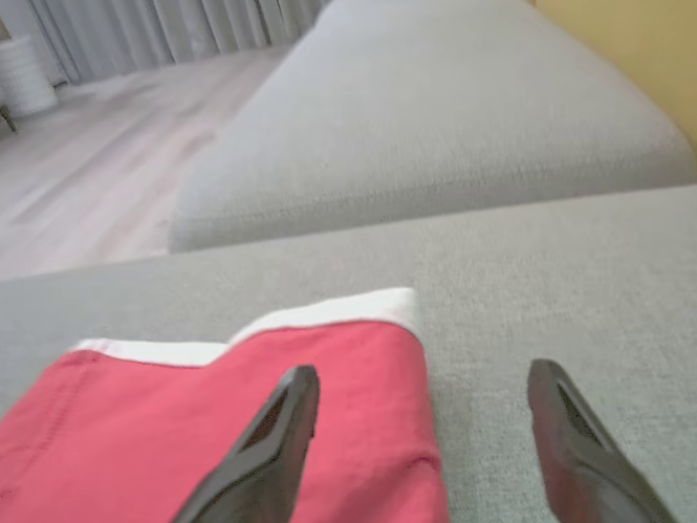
what depth is the folded garment seen at [161, 486] at
Measure in cm.
15.1
What is the true 3D distance from the folded garment seen at [161, 486] to pixel [88, 364]? Measure in cm.
7.8
Let me know the depth of pixel [425, 483]. Measure in cm.
13.8
Pick the nearer of pixel [434, 370] and pixel [469, 52].
pixel [434, 370]
Work out how far pixel [425, 483] is from pixel [616, 301]. Measure in cm.
14.3
In this picture, how far from the camera is pixel [5, 234]? Measure in cm.
162.4
Distance of pixel [348, 220] from the lens? Measure in cm.
52.3
